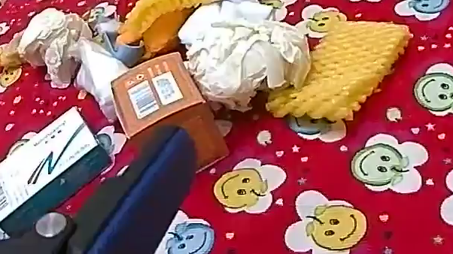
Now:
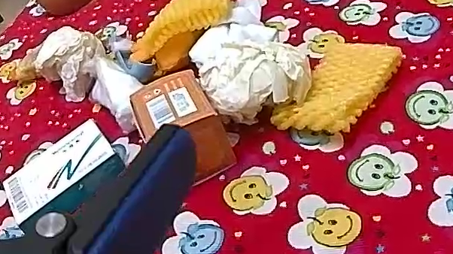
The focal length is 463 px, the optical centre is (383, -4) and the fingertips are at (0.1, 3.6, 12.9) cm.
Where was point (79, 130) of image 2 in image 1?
[62, 119]
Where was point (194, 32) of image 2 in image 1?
[183, 11]
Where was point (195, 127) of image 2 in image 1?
[182, 116]
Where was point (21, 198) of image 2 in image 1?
[1, 194]
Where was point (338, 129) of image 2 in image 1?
[340, 117]
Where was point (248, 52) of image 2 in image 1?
[241, 32]
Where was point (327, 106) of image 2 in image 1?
[328, 91]
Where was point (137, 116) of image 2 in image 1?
[118, 103]
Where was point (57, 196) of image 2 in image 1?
[38, 192]
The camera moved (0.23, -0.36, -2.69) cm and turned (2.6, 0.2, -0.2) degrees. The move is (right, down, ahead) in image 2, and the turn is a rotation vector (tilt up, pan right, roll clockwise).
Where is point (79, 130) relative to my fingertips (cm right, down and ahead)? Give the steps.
In image 1: (62, 119)
Lens distortion: too large to triangulate
Depth ≈ 25.9 cm
Right of the camera ≈ -21.0 cm
Down from the camera ≈ 9.3 cm
Offset = (right, down, depth) - fingertips = (-21.0, 9.3, 25.9) - (0.1, 3.6, 12.9) = (-21.1, 5.7, 13.0) cm
Would the fingertips close on that exact spot? no
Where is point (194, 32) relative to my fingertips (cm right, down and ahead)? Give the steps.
In image 1: (183, 11)
Lens distortion: large, but it has little effect on this depth
Corrected for the turn = (183, 11) rotated by (-2.6, -0.2, 0.2) degrees = (180, 31)
Shift in x = 180 - 194 = -14 px
Pixels from centre = 180 - 383 = -203 px
Depth = (focal length · move right - pixels from centre · move ahead) / shift = (463 · 0.23 - (-203) · (-2.69)) / (-14) = (106.49 - 546.07) / (-14) = -439.58 / (-14) = 31.4 cm
Right of the camera ≈ -13.7 cm
Down from the camera ≈ 2.6 cm
Offset = (right, down, depth) - fingertips = (-13.7, 2.6, 31.4) - (0.1, 3.6, 12.9) = (-13.8, -1.0, 18.5) cm
Would the fingertips close on that exact spot? no
